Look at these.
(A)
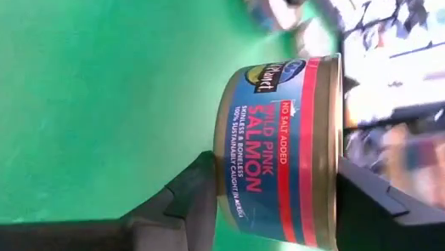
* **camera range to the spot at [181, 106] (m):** 0.275
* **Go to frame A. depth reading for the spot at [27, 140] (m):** 0.181
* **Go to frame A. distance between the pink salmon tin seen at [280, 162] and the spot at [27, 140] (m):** 0.168
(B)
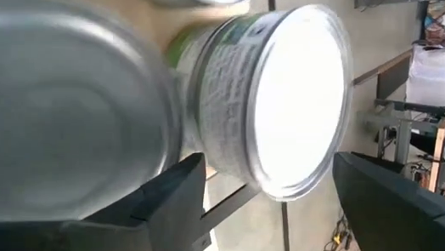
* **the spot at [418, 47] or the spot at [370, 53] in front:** spot at [370, 53]
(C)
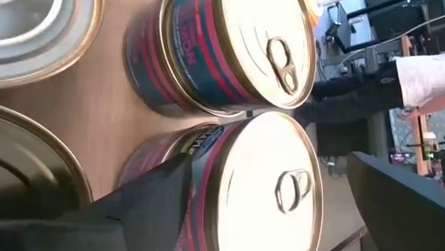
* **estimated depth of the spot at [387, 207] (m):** 0.077
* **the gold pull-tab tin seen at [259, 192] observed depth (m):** 0.116
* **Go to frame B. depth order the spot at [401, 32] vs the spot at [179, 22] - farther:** spot at [401, 32]
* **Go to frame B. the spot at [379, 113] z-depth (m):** 3.147
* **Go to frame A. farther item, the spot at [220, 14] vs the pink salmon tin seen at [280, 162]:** spot at [220, 14]
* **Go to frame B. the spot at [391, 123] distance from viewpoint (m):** 2.816
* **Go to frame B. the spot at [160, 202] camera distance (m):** 0.068
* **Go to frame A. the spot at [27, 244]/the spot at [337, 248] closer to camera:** spot at [27, 244]
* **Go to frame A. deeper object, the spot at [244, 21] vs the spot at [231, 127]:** spot at [244, 21]
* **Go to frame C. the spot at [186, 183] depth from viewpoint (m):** 0.102
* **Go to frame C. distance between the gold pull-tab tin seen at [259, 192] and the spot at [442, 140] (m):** 3.081
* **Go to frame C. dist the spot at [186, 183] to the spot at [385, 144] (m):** 2.732
